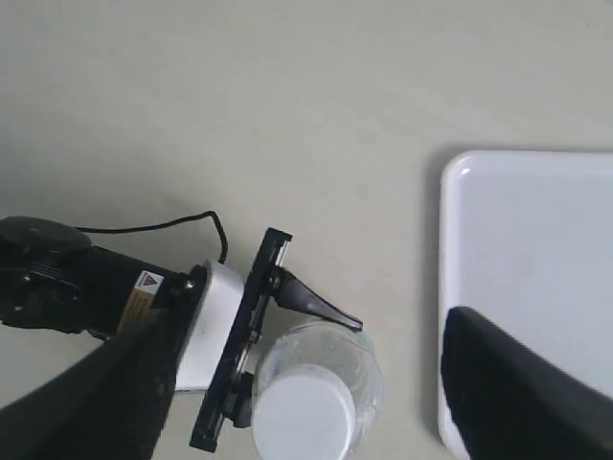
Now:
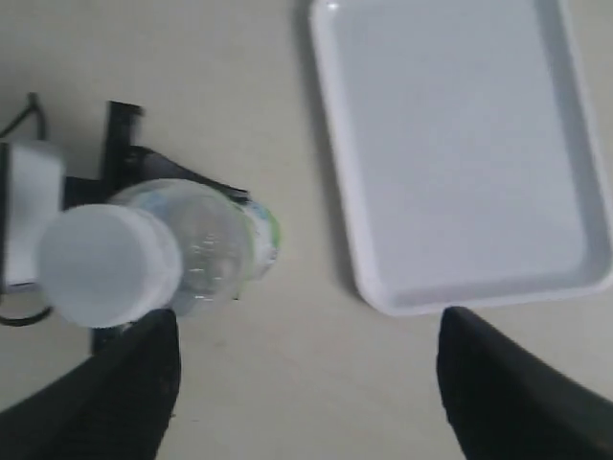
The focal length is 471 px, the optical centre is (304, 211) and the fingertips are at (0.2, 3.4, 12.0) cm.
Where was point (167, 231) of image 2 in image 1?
[347, 390]
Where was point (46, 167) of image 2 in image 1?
[233, 295]
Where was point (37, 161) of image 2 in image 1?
[227, 288]
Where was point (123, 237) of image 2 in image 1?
[333, 402]
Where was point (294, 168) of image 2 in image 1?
[399, 302]
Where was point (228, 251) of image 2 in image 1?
[369, 401]
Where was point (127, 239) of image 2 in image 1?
[336, 404]
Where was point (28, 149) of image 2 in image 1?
[221, 277]
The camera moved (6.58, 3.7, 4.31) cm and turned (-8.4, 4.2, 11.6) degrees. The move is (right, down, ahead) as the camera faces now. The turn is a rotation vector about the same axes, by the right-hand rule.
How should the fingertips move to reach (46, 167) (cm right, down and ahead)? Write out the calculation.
Same point in image 1: (233, 295)
Lens distortion: small
Corrected for the turn = (233, 295) rotated by (8.4, -4.2, -11.6) degrees = (210, 242)
Shift in x = 210 − 46 = 164 px
Pixels from centre = 210 − 304 = -94 px
Depth = (focal length × move right − pixels from centre × move ahead) ÷ shift = (471 × 6.58 − (-94) × 4.31) ÷ 164 = (3099.18 − (-405.14)) ÷ 164 = 3504.32 ÷ 164 = 21.4 cm
Right of the camera = (x − centre x) × depth ÷ focal length = (46 − 304) × 21.4 ÷ 471 = -11.7 cm
Down from the camera = (y − centre y) × depth ÷ focal length = (167 − 211) × 21.4 ÷ 471 = -2.0 cm
From the fingertips = (right, down, depth) − fingertips = (-11.7, -2.0, 21.4) − (0.2, 3.4, 12.0) = (-11.9, -5.4, 9.4) cm
Between the fingers? no
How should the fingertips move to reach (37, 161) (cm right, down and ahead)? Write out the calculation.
Same point in image 1: (227, 288)
Lens distortion: small
Corrected for the turn = (227, 288) rotated by (8.4, -4.2, -11.6) degrees = (203, 237)
Shift in x = 203 − 37 = 166 px
Pixels from centre = 203 − 304 = -101 px
Depth = (focal length × move right − pixels from centre × move ahead) ÷ shift = (471 × 6.58 − (-101) × 4.31) ÷ 166 = (3099.18 − (-435.31)) ÷ 166 = 3534.49 ÷ 166 = 21.3 cm
Right of the camera ≈ -11.9 cm
Down from the camera ≈ -2.2 cm
From the fingertips = (right, down, depth) − fingertips = (-11.9, -2.2, 21.3) − (0.2, 3.4, 12.0) = (-12.1, -5.6, 9.3) cm
Between the fingers? no
